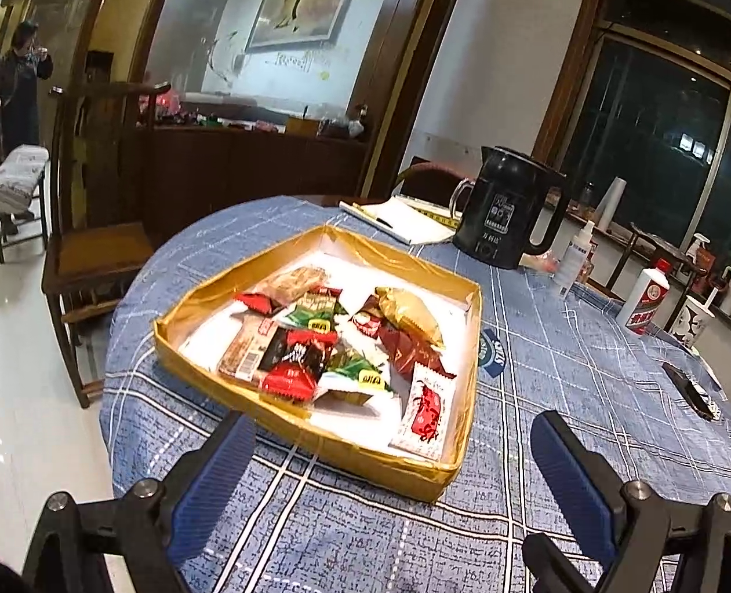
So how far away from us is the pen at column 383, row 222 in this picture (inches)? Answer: 26.9 inches
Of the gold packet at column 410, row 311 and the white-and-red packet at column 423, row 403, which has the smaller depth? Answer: the white-and-red packet
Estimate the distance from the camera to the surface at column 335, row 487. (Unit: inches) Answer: 7.6 inches
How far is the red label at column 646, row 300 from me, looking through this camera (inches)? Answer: 22.4 inches
